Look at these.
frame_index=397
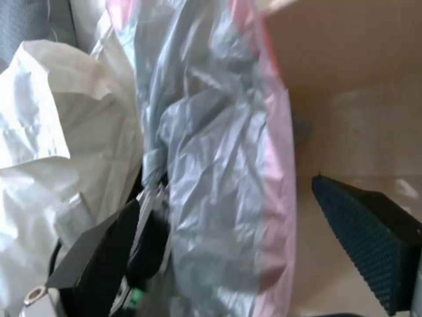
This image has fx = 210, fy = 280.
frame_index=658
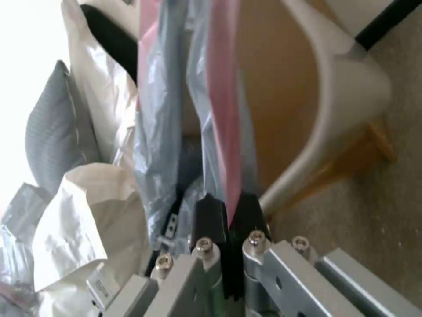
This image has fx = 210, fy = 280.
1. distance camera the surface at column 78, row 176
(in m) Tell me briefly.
0.448 m from the camera.
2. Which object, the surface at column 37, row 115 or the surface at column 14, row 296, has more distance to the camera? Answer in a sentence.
The surface at column 37, row 115 lies farther out.
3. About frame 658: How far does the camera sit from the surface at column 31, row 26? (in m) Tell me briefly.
About 0.753 m.
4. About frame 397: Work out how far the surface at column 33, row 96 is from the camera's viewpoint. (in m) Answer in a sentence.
That's 0.348 m.
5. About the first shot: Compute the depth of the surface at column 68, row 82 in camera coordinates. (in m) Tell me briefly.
Estimated at 0.382 m.
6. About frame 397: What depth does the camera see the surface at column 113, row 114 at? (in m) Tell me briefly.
Maybe 0.478 m.
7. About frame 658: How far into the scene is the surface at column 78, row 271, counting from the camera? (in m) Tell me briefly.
About 0.459 m from the camera.
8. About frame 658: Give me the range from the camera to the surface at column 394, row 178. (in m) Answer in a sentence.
The surface at column 394, row 178 sits about 0.506 m away.
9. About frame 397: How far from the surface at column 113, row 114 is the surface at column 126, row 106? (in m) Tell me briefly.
About 0.039 m, straight-line.
